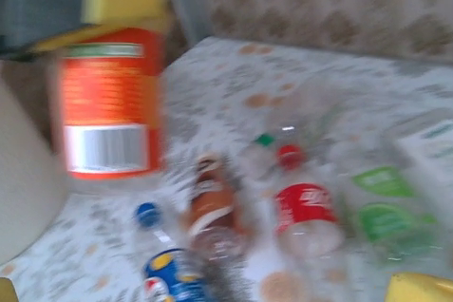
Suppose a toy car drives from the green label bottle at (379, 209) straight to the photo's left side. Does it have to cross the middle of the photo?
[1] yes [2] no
[1]
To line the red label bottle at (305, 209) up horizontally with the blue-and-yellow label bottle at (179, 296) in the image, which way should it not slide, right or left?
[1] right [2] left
[1]
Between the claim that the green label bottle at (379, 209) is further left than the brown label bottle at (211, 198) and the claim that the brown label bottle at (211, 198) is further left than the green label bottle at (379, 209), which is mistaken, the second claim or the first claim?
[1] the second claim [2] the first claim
[2]
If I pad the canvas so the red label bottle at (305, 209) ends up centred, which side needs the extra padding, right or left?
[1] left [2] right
[2]
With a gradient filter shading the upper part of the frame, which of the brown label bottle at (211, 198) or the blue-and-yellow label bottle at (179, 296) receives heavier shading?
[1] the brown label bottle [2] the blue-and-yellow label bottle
[1]
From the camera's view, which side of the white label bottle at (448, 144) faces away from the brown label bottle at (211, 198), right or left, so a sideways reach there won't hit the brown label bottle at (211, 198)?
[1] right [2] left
[1]
